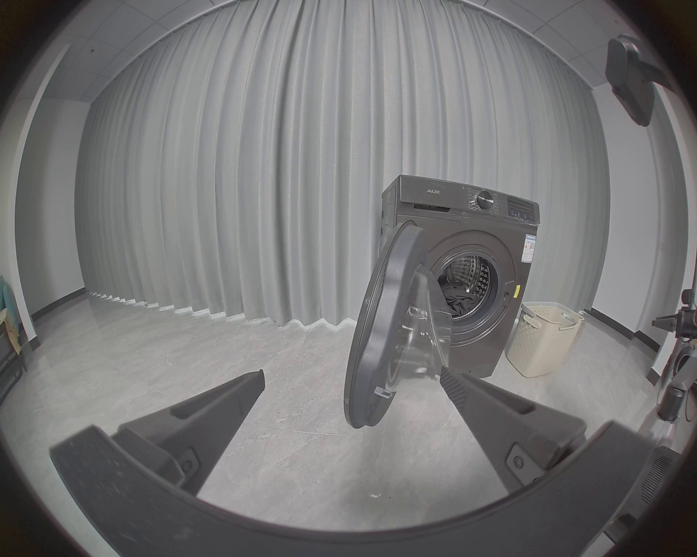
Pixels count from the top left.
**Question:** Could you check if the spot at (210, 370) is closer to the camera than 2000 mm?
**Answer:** yes

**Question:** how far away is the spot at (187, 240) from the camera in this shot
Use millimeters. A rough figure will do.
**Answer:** 1062

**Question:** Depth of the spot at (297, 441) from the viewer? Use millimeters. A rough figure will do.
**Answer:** 503

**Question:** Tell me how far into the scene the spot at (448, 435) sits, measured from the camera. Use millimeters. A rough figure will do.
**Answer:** 504

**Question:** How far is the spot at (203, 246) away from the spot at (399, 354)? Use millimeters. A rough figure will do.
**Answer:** 1358

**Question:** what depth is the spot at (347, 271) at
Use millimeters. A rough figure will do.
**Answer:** 1189

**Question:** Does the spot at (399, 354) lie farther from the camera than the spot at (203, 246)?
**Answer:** no

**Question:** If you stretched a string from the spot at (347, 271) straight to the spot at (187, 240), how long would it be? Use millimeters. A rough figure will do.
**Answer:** 1147

